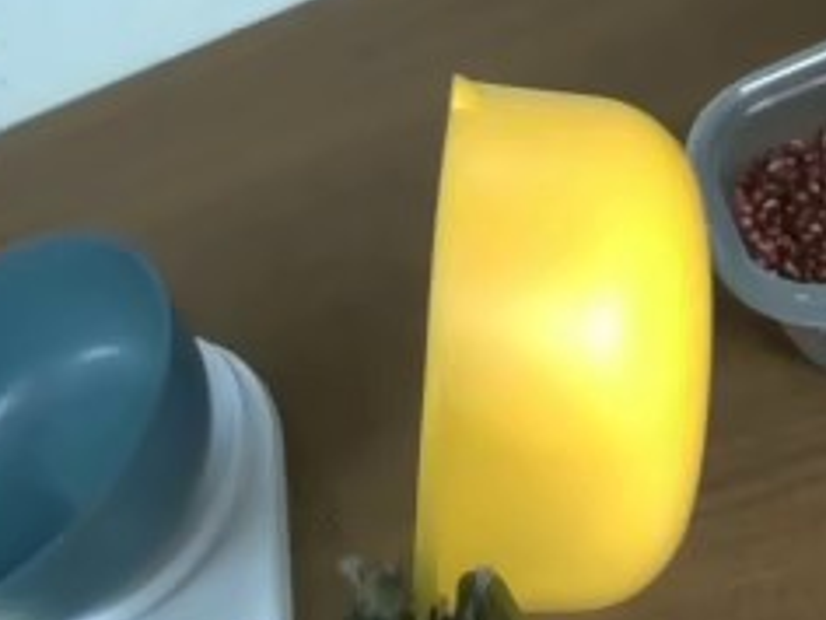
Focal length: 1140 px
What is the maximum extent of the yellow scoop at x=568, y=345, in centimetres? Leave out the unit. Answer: 5.5
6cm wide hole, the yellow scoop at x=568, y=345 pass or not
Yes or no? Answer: yes
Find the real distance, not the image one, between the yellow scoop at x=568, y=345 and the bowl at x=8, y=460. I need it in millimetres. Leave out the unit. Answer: 453
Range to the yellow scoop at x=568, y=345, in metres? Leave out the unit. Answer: 0.109
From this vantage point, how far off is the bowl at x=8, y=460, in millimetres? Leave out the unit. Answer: 500
